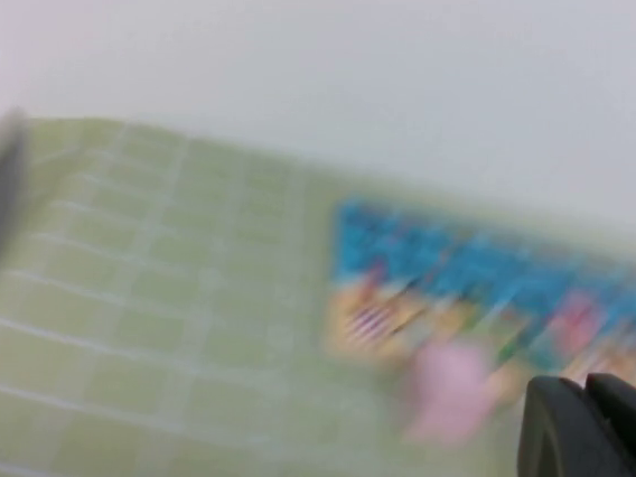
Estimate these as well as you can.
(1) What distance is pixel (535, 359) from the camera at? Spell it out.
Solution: Forty-four centimetres.
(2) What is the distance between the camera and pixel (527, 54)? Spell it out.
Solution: Fifty-nine centimetres.
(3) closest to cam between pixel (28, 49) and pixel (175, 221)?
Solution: Pixel (175, 221).
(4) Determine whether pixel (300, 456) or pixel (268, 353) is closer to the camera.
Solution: Pixel (300, 456).
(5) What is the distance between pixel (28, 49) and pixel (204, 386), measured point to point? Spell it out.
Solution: Thirty-eight centimetres.
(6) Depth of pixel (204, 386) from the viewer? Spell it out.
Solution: Thirty-five centimetres.
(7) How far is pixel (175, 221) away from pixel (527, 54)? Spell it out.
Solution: Thirty-three centimetres.
